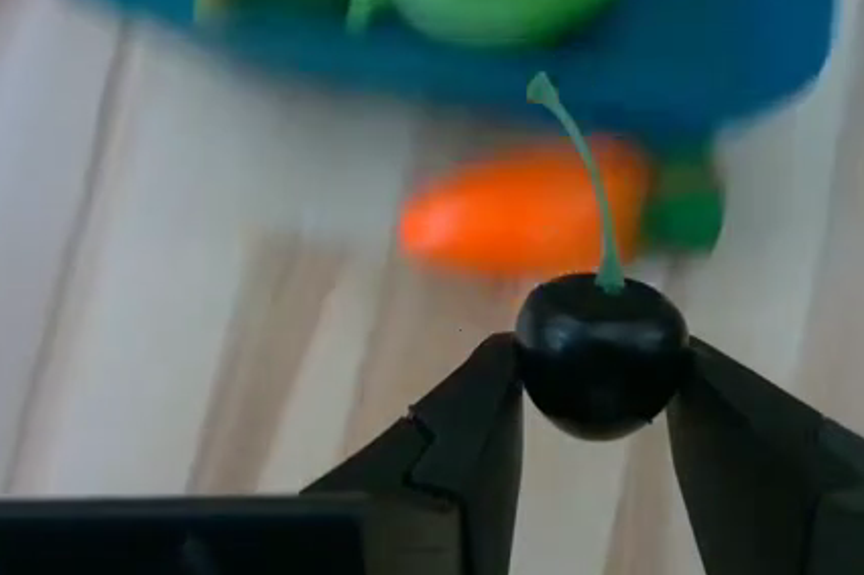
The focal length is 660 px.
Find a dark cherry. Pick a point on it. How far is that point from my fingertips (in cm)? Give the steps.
Where the fingertips would meet: at (593, 364), depth ≈ 11.0 cm
Dark cherry: at (600, 340), depth ≈ 8.7 cm
Ahead = object depth - fingertip depth = 8.7 - 11.0 = -2.3 cm
Right of the fingertips ≈ -0.1 cm
Down from the fingertips ≈ -0.7 cm
Straight-line distance = √(ahead² + right² + down²) = √((-2.3)² + (-0.1)² + (-0.7)²) = 2.4 cm
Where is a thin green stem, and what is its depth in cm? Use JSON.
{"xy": [610, 279], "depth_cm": 9.6}
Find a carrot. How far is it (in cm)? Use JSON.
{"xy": [507, 220], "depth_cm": 20.4}
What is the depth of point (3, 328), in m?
0.239
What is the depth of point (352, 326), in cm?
24.4
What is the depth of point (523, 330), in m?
0.093
